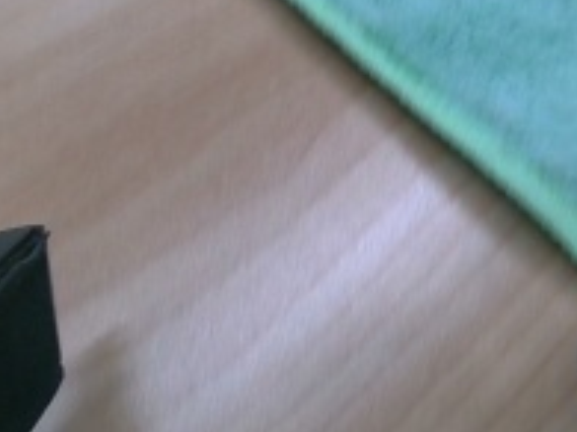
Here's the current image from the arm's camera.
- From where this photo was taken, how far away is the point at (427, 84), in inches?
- 5.7 in
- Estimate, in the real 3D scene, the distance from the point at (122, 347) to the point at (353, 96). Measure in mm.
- 72 mm
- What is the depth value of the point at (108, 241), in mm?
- 124 mm
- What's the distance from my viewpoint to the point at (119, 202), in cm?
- 12.8 cm
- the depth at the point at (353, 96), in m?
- 0.143 m
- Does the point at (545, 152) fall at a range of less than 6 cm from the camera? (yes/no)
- No
